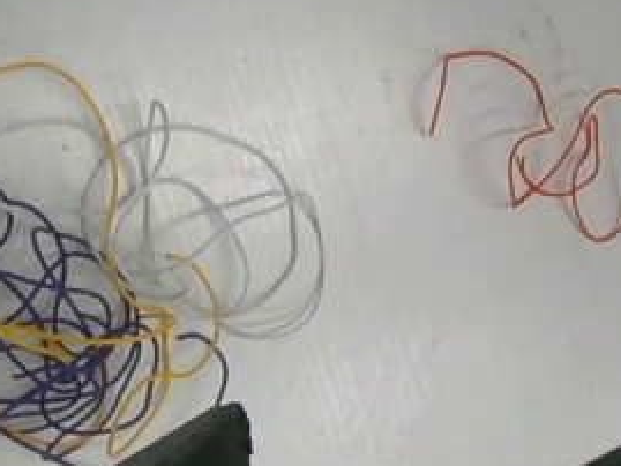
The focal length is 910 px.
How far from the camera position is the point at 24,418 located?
384 millimetres

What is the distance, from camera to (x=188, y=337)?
0.404 meters

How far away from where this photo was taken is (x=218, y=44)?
400mm

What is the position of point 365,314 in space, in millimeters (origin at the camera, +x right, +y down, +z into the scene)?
(27, 39, 429)

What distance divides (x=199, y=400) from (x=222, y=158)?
106 mm

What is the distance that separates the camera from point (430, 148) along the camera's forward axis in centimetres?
43.4

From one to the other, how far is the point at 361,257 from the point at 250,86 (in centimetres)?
9.0

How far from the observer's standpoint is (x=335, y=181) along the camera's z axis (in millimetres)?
420

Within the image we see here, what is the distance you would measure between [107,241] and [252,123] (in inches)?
3.09

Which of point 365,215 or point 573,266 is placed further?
point 573,266

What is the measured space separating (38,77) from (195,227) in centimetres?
8.3

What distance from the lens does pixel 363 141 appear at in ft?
1.387

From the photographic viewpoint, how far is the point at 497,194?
44.7cm

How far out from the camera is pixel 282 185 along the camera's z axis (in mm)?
413

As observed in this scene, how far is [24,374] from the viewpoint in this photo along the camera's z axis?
1.256 ft

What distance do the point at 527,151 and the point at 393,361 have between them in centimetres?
12.5

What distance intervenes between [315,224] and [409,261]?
0.166 feet

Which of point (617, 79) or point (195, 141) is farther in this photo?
point (617, 79)

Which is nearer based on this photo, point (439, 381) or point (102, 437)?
point (102, 437)

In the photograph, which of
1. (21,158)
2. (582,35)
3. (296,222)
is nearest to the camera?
(21,158)

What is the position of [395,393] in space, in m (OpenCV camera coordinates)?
(0.042, 0.078, 0.437)

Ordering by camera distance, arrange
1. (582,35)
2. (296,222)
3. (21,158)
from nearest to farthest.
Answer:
1. (21,158)
2. (296,222)
3. (582,35)

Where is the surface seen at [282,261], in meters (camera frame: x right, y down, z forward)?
(-0.011, 0.013, 0.415)
